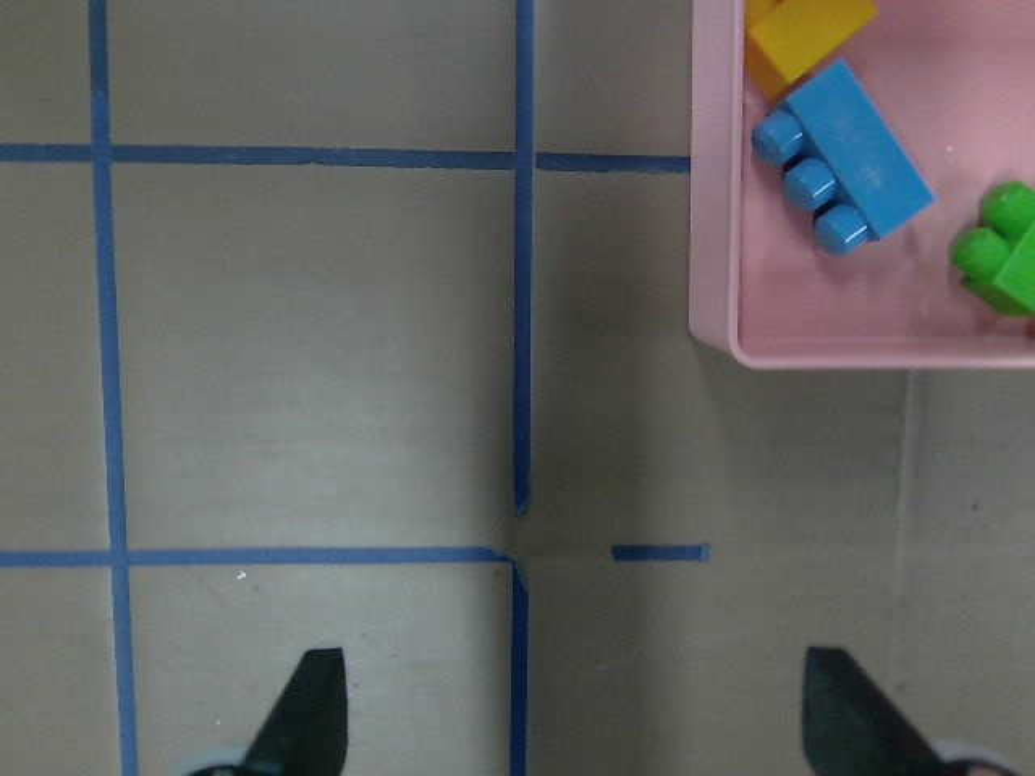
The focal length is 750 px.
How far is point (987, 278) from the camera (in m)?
0.43
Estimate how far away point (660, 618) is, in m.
0.47
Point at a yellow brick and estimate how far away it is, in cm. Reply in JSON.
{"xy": [799, 33], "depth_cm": 40.3}
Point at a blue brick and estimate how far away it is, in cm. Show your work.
Pixel: (828, 122)
Endpoints: (792, 95), (888, 235)
Apparent size = √((888 − 792)² + (235 − 95)²) = 170 px
Actual size ≈ 9.4 cm
Distance from the camera = focal length × actual size ÷ apparent size = 750 × 9.4 ÷ 170 = 41.5 cm
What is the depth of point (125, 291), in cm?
43.5
